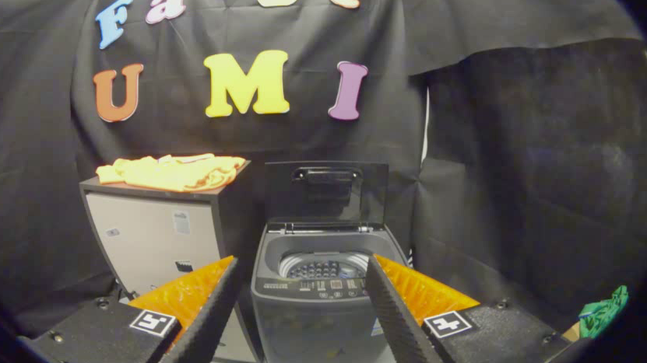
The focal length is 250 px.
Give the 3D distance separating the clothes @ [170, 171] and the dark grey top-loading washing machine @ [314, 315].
47.8 centimetres.
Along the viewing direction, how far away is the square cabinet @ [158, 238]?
47.1 centimetres.
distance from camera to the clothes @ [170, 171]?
49.8 centimetres.
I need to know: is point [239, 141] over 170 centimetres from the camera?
No.
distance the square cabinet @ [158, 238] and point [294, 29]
104.2 centimetres.
